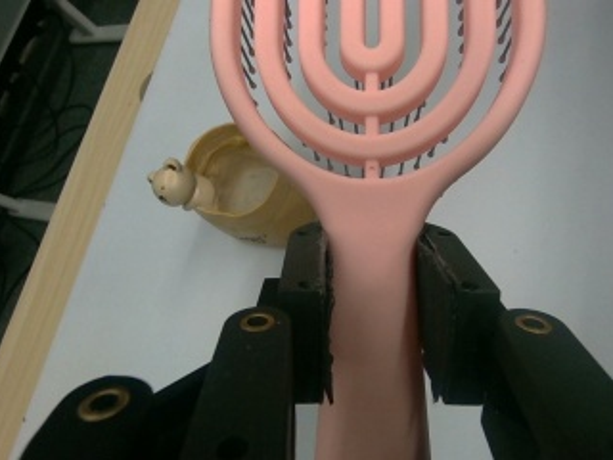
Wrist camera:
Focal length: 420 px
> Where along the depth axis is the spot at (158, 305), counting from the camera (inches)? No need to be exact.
14 in.
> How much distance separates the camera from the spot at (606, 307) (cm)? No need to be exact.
23 cm.
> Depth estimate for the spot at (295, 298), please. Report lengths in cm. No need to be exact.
7 cm.
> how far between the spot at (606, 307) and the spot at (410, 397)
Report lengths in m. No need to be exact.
0.22 m.
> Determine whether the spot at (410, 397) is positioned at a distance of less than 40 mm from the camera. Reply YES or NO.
NO.
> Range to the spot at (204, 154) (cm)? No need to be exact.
30 cm.
